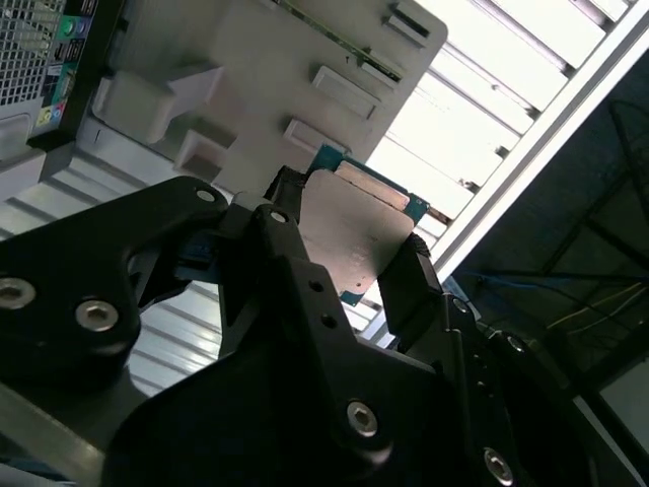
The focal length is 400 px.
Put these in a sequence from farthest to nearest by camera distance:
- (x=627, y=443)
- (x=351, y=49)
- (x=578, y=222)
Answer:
(x=578, y=222)
(x=627, y=443)
(x=351, y=49)

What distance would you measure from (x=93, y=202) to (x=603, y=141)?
133.8cm

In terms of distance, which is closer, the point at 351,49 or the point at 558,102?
the point at 351,49

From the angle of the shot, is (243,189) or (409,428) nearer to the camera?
(409,428)

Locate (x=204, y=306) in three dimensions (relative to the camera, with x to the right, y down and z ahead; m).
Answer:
(-0.129, 0.072, 0.436)

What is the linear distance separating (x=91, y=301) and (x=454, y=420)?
0.069 meters

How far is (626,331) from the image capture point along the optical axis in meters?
1.458

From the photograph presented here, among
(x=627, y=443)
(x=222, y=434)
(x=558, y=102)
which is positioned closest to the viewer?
(x=222, y=434)

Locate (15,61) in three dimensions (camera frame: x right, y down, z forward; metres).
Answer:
(-0.188, -0.109, 0.242)

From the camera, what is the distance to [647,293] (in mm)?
1367

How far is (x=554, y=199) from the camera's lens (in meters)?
1.250

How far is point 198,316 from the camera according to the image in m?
0.441

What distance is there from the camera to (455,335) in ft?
0.333

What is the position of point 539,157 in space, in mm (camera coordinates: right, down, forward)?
(195, -75, 359)

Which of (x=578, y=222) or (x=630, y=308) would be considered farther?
(x=630, y=308)

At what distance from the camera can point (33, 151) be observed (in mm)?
294

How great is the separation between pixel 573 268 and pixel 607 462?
1.459 metres

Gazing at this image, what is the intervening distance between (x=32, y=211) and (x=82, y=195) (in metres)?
0.055

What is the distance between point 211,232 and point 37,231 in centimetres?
3.9

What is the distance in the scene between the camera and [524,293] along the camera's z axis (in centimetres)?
136.5

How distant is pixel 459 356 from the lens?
9.2 cm

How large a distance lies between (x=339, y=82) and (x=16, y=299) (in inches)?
11.60

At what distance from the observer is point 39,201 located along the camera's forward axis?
379 mm
